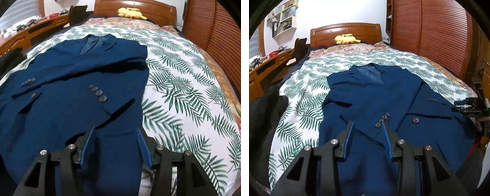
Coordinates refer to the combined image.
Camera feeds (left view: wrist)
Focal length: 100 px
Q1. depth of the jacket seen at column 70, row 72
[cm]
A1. Roughly 21.0 cm from the viewpoint.

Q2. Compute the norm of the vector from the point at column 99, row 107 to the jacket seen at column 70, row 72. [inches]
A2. It comes to 4.9 in.

